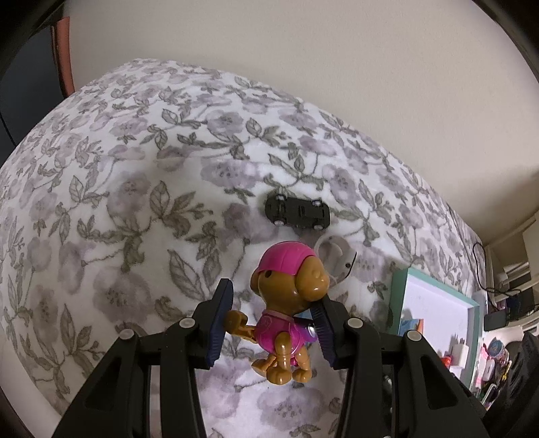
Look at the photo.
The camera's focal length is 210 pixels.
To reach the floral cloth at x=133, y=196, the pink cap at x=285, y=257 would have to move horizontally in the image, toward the left.
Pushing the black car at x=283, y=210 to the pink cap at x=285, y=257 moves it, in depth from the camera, closer
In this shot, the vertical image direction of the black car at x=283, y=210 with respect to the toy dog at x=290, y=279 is up.
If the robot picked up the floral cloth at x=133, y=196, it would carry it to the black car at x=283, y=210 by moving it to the right in the frame.
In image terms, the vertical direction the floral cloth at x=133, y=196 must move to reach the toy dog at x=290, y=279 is down.
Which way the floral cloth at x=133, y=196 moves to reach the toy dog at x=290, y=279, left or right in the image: right.
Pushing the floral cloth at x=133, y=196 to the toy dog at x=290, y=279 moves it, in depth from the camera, closer
